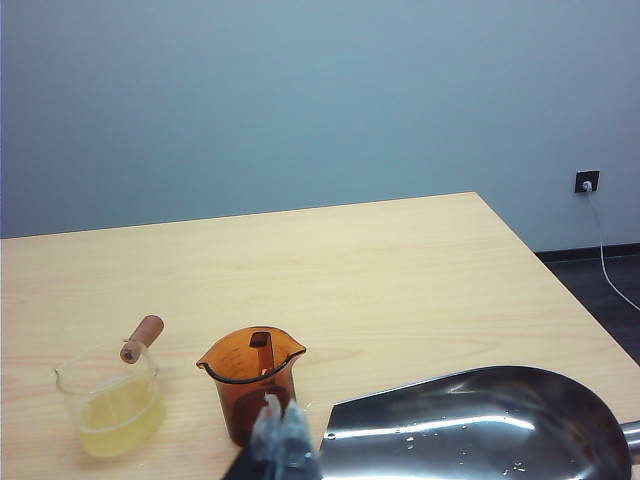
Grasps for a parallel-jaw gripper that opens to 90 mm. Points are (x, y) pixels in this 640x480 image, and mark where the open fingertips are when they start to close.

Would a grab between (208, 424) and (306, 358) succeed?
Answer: Yes

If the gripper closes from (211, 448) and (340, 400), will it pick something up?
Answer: No

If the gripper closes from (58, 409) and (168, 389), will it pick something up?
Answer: Yes

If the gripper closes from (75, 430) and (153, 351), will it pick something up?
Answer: No

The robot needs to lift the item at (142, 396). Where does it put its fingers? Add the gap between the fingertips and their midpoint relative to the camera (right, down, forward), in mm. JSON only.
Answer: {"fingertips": [[58, 400], [176, 373]], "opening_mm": 88, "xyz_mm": [-161, 115, 356]}

